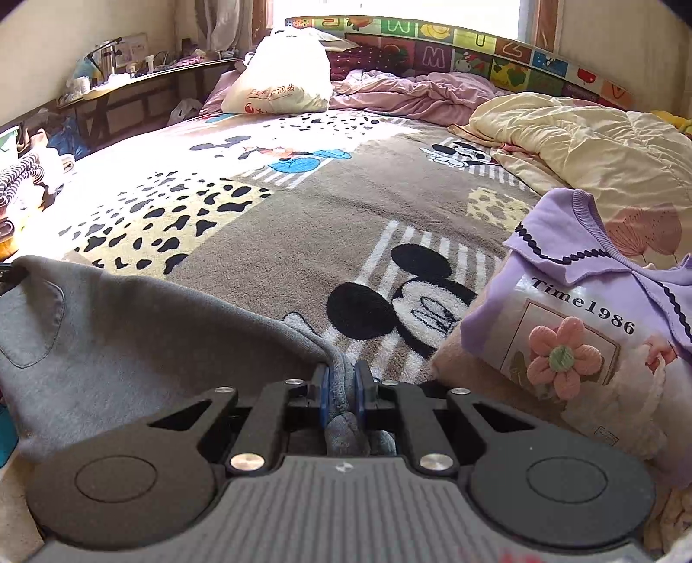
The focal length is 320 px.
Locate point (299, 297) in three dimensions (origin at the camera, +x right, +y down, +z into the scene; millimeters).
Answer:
(-38, 4, 289)

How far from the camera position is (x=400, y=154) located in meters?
0.624

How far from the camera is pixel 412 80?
0.983 m

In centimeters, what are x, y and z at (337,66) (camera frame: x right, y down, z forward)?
(-1.6, -86.6, 101.3)

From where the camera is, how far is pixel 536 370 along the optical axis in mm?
147

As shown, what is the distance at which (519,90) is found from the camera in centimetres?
104.0

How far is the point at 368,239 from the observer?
0.363 metres

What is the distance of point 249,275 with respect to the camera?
307mm

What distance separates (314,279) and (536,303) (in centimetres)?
20.3

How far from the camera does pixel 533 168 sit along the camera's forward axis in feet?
1.860

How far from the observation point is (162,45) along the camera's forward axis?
55.32 inches

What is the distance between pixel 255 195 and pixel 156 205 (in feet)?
0.503

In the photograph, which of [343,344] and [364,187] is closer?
[343,344]

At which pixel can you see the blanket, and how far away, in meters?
(303,225), 0.379 meters

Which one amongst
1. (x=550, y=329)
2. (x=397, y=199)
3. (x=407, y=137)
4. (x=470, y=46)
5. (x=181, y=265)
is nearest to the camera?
(x=550, y=329)

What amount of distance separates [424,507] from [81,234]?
526 millimetres

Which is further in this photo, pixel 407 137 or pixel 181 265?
pixel 407 137

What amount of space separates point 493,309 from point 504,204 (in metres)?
0.381
